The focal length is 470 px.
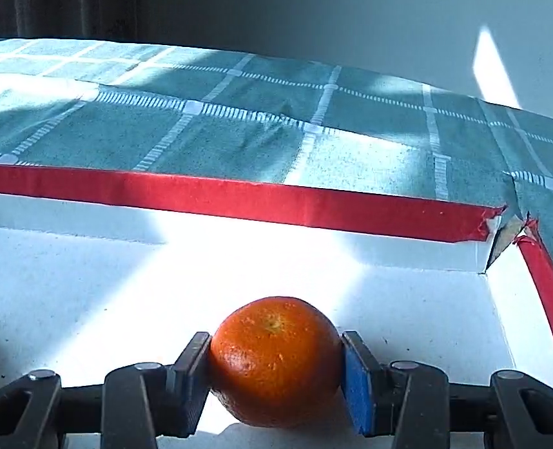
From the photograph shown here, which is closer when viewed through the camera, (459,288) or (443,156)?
(459,288)

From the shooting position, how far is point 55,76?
0.41m

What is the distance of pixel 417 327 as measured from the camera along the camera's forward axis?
19.4cm

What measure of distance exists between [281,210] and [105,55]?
0.36 meters

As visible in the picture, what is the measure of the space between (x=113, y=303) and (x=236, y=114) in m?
0.20

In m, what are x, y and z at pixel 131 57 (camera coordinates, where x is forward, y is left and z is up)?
(0.460, 0.148, 0.172)

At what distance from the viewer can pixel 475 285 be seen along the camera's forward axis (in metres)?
0.22

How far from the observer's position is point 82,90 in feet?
1.20

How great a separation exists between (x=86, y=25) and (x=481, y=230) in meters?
1.15

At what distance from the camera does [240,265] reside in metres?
0.21

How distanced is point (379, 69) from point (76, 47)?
26.25 inches

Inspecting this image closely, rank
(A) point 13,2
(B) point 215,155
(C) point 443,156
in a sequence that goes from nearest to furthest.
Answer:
1. (B) point 215,155
2. (C) point 443,156
3. (A) point 13,2

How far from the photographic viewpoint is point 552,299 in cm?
17.2

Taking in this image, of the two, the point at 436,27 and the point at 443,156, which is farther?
the point at 436,27

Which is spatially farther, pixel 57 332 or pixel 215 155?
pixel 215 155

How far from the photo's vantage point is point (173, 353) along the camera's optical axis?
0.571ft

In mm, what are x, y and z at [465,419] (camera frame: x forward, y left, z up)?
(85, -37, -39)

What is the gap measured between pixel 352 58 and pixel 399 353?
0.91m

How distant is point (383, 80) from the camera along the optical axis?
0.47m

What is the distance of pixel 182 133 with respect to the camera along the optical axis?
32.6 centimetres

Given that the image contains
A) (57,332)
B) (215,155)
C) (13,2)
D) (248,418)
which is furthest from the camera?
(13,2)

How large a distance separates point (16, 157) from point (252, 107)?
182 mm

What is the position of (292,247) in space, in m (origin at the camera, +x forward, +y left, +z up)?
(0.219, -0.007, -0.010)
